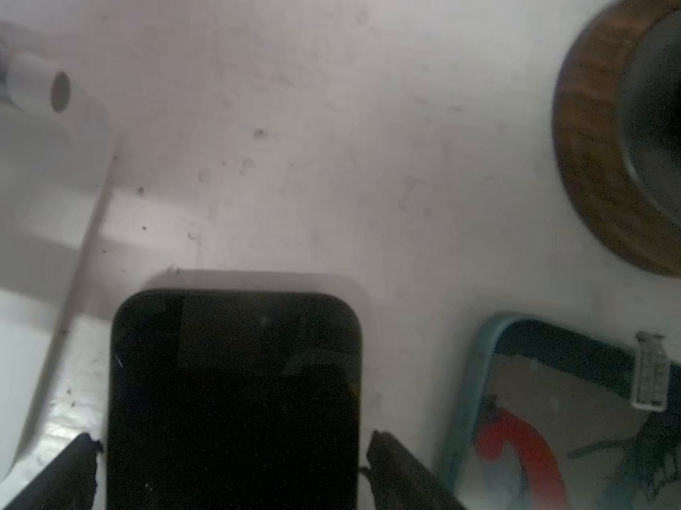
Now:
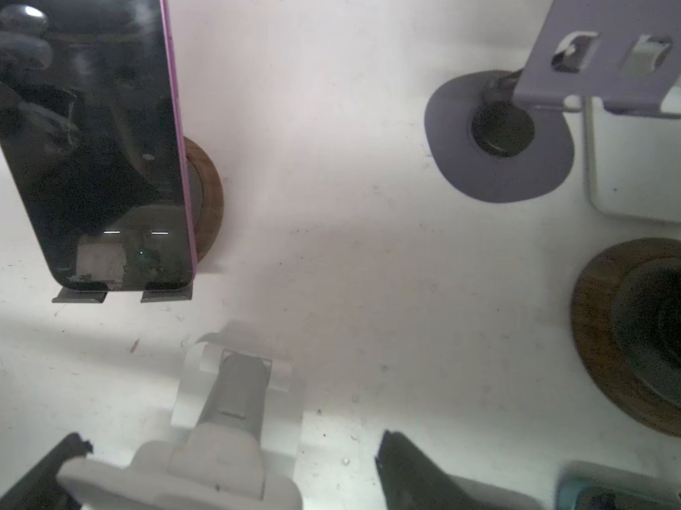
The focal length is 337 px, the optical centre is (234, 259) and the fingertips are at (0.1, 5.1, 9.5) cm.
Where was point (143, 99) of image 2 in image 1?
out of view
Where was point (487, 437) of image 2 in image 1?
[395, 253]
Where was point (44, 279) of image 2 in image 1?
out of view
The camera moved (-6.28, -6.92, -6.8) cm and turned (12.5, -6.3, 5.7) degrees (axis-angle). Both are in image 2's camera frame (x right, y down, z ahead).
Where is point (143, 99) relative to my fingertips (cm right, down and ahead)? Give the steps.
In image 1: out of view, so can't triangulate
Depth by eye: about 12.1 cm
Right of the camera: about -3.3 cm
Down from the camera: about -5.4 cm
From the fingertips = (right, down, depth) - fingertips = (-3.3, -5.4, 12.1) - (0.1, 5.1, 9.5) = (-3.4, -10.5, 2.6) cm
Would closing now pinch that exact spot? no
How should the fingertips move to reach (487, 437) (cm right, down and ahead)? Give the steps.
In image 1: (395, 253)
Lens distortion: small, but non-square pixels can throw off triangulation
Depth by eye: about 17.0 cm
Right of the camera: about 12.8 cm
Down from the camera: about 8.4 cm
From the fingertips = (right, down, depth) - fingertips = (12.8, 8.4, 17.0) - (0.1, 5.1, 9.5) = (12.7, 3.3, 7.5) cm
Would closing now pinch that exact spot? no
